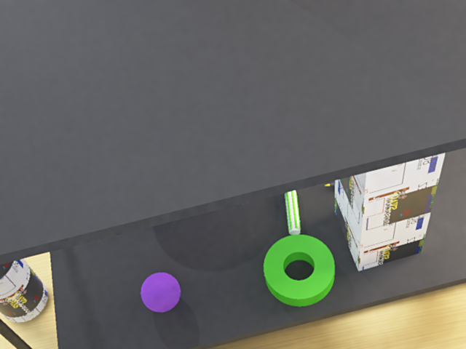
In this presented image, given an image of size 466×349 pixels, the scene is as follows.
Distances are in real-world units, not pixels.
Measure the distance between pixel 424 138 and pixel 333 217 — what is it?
0.281m

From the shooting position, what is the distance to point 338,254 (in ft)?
2.441

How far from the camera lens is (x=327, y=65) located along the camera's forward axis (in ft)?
1.780

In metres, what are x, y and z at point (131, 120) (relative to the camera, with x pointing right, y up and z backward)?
(-0.076, 0.041, -0.536)

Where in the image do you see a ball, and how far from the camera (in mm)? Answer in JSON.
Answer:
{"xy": [160, 292], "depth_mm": 703}

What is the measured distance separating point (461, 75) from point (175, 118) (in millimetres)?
213

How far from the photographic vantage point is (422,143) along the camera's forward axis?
0.495 metres

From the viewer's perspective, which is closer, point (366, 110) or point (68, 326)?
point (366, 110)

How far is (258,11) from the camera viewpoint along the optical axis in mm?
581

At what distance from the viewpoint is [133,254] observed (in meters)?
0.772

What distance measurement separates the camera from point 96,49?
0.579m

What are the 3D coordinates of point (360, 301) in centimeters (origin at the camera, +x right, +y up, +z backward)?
(12.8, -12.7, -71.4)

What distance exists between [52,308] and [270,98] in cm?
37.7

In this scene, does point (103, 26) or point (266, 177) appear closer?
point (266, 177)

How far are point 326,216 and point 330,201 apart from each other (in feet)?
0.062

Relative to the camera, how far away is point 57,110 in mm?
549

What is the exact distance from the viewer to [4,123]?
1.799ft

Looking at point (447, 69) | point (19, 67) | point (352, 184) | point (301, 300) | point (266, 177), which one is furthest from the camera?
point (301, 300)
